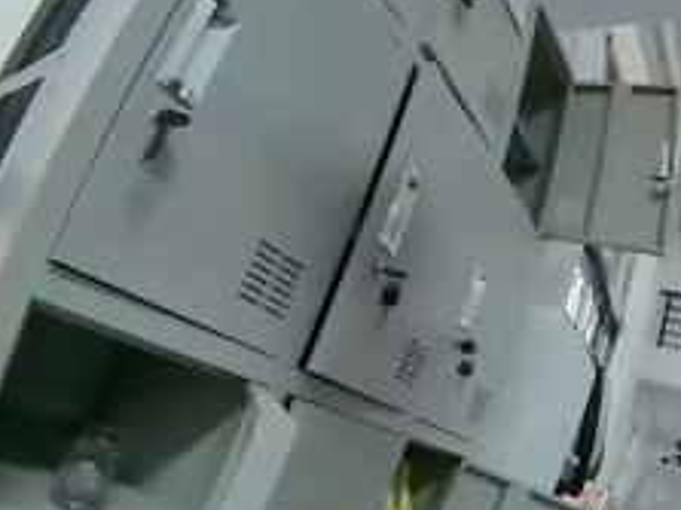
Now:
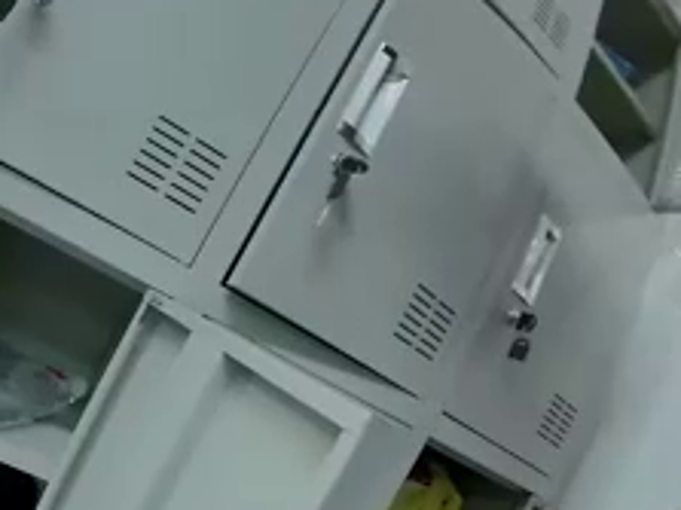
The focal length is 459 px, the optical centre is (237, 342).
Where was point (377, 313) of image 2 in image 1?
[387, 363]
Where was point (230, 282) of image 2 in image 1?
[305, 366]
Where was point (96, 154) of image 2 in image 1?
[211, 280]
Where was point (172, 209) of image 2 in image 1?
[267, 317]
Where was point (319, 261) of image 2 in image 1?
[362, 342]
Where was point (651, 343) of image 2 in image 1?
[536, 336]
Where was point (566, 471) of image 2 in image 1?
[482, 436]
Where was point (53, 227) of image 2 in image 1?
[185, 349]
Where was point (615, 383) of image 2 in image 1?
[511, 368]
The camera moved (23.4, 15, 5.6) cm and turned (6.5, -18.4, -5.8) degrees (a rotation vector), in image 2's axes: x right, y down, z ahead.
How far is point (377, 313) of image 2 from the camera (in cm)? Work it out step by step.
In image 1: (387, 363)
Lens distortion: small
Without the rotation = (387, 363) rotated by (-6.5, 18.4, 5.8) degrees = (574, 452)
Parallax in x = 574 − 377 = 197 px
Pixels from centre = 574 − 237 = 337 px
Depth = (focal length × move right − pixels from centre × move ahead) ÷ parallax = (459 × 23.4 − 337 × 5.6) ÷ 197 = (10740.6 − 1887.2) ÷ 197 = 8853.4 ÷ 197 = 44.9 cm
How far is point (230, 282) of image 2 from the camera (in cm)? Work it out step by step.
In image 1: (305, 366)
Lens distortion: small
Without the rotation = (305, 366) rotated by (-6.5, 18.4, 5.8) degrees = (465, 440)
Parallax in x = 465 − 230 = 235 px
Pixels from centre = 465 − 237 = 228 px
Depth = (focal length × move right − pixels from centre × move ahead) ÷ parallax = (459 × 23.4 − 228 × 5.6) ÷ 235 = (10740.6 − 1276.8) ÷ 235 = 9463.8 ÷ 235 = 40.3 cm
